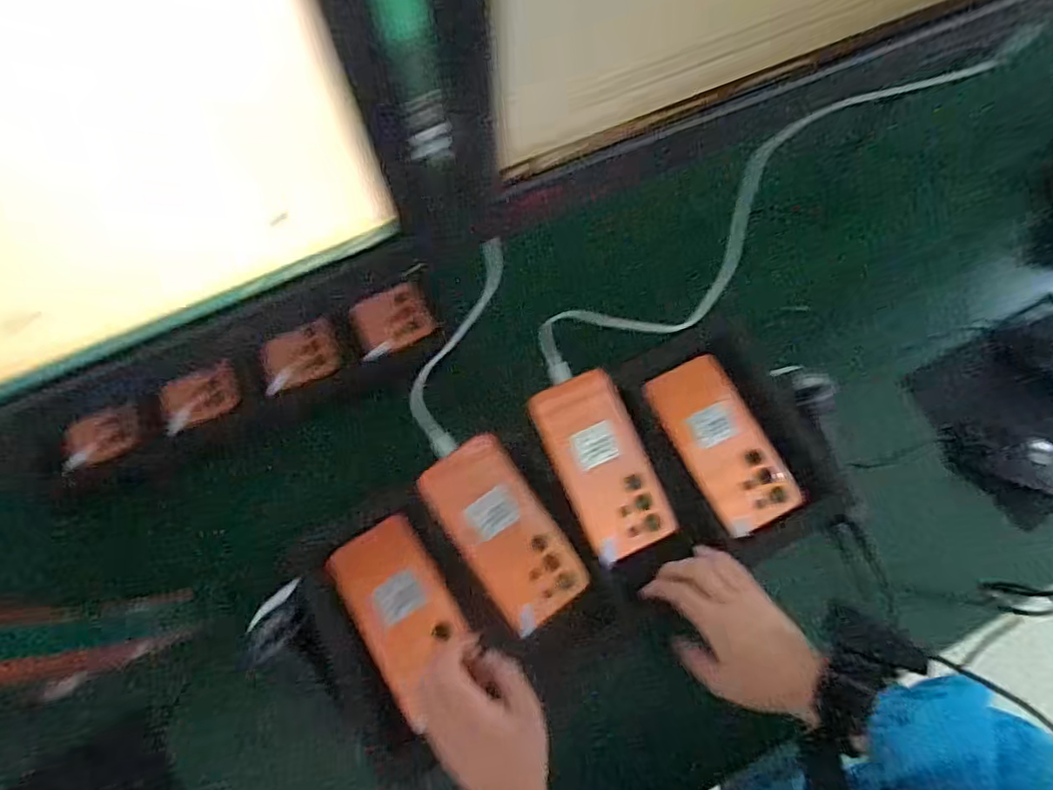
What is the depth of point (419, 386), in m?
0.531
